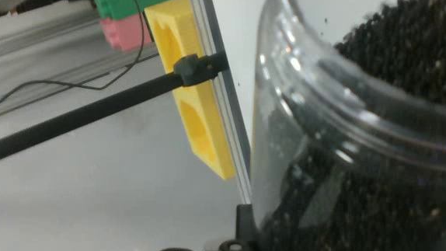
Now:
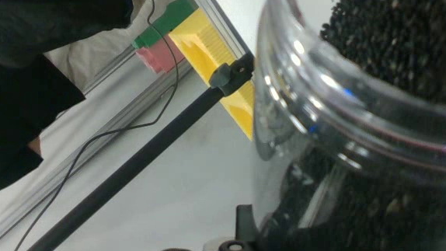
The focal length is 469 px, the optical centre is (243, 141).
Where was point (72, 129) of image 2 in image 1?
[6, 73]
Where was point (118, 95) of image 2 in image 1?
[67, 55]
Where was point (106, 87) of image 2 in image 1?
[56, 43]
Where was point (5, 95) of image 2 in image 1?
out of view
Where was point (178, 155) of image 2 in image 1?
[109, 134]
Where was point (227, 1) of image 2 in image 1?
out of view
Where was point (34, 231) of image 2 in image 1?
out of view
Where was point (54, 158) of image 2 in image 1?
out of view
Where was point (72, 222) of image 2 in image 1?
out of view
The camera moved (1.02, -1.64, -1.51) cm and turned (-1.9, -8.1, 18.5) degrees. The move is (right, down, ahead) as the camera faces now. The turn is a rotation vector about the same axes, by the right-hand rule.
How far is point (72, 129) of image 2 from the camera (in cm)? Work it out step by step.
Match in image 1: (6, 73)
Lens distortion: small
Corrected for the turn = (6, 73) rotated by (1.9, 8.1, -18.5) degrees = (72, 126)
Parallax in y = 126 - 129 = -3 px, too small to triangulate
Estimated depth: about 221.1 cm
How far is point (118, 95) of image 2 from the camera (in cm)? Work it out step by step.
Match in image 1: (67, 55)
Lens distortion: small
Corrected for the turn = (67, 55) rotated by (1.9, 8.1, -18.5) degrees = (118, 91)
Parallax in y = 91 - 95 = -4 px, too small to triangulate
Estimated depth: about 223.0 cm
